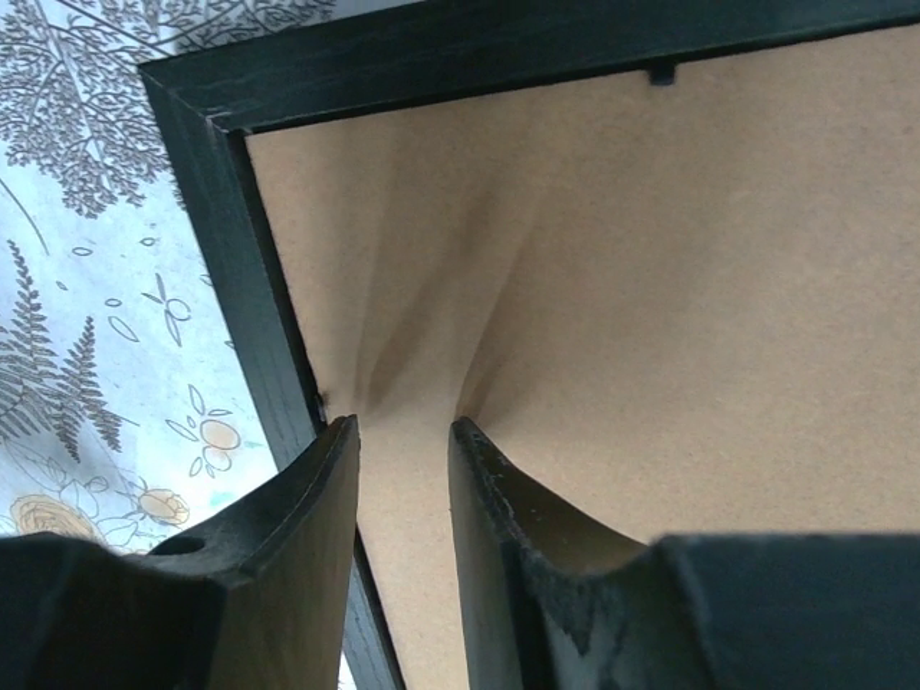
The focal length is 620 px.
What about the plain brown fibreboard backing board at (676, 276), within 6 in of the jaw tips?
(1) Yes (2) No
1
